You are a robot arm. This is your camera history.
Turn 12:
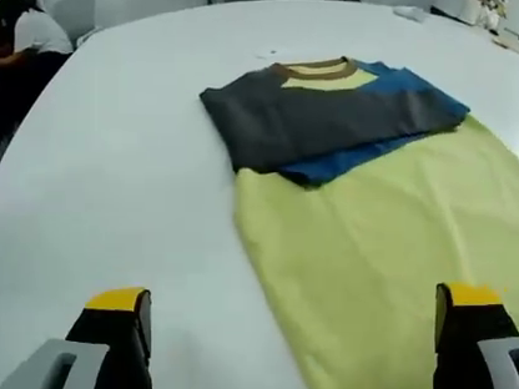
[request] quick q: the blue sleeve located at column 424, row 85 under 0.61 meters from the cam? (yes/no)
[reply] yes
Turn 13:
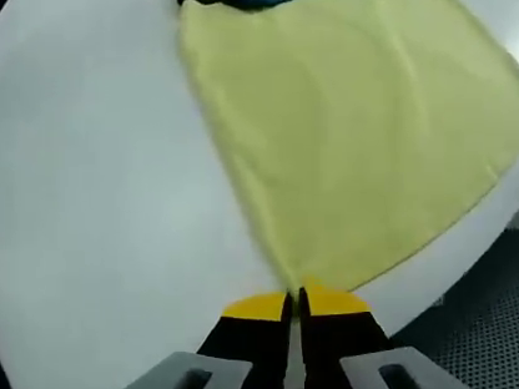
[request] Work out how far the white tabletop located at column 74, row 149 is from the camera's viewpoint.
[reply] 0.148 meters
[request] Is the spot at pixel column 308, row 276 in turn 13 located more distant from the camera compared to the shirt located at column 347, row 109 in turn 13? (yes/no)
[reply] no
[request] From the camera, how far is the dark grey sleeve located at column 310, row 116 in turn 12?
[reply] 0.266 meters
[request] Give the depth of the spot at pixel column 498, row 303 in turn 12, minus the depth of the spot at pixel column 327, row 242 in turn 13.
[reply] -0.072 meters
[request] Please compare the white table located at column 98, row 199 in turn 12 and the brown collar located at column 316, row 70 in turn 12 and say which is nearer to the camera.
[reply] the white table
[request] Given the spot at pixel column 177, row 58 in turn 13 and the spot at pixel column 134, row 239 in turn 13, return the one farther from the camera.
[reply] the spot at pixel column 177, row 58 in turn 13
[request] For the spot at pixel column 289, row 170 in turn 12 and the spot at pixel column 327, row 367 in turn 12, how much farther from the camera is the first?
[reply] 0.090 meters
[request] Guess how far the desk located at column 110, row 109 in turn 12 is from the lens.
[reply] 0.310 meters
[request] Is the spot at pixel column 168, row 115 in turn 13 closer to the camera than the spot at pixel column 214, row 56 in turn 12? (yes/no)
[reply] yes
